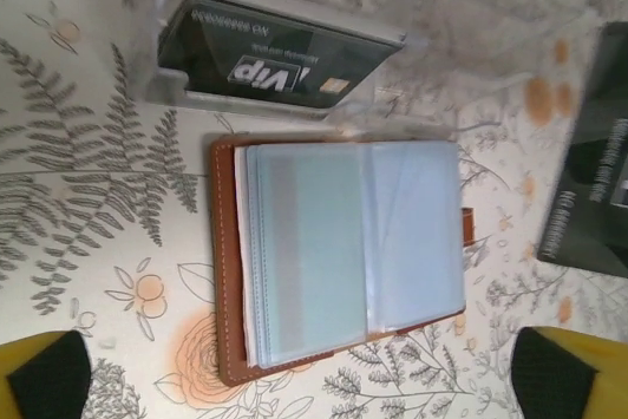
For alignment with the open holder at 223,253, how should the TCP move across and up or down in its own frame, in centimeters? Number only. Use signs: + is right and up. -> -3.0, -3.7
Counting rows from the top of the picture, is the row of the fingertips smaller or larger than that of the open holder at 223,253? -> larger
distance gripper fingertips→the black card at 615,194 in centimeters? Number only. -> 12.4
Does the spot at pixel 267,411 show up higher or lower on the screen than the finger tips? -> lower
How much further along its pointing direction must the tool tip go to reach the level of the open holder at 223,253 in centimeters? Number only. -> 8.8
